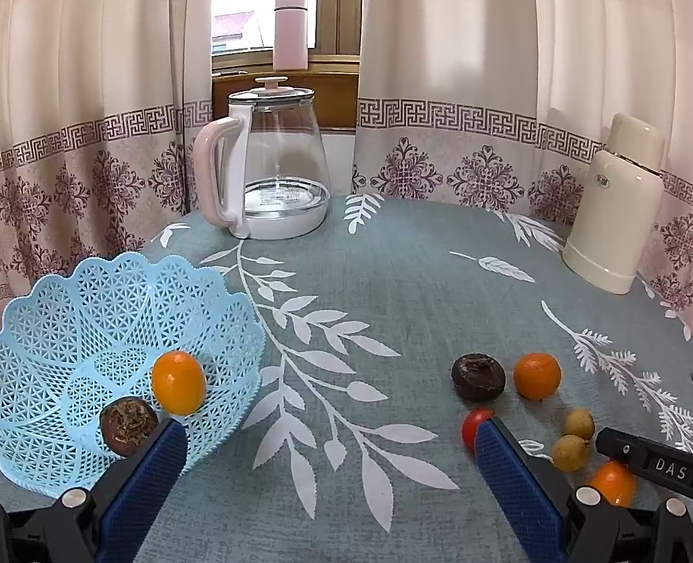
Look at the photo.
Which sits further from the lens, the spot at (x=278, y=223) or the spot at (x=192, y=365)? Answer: spot at (x=278, y=223)
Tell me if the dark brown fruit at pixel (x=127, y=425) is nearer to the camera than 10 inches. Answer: Yes.
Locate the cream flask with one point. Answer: (x=614, y=207)
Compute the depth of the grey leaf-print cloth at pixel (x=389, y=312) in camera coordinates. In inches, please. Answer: 13.1
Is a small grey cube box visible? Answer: No.
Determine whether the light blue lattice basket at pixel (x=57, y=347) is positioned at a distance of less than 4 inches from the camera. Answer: No.
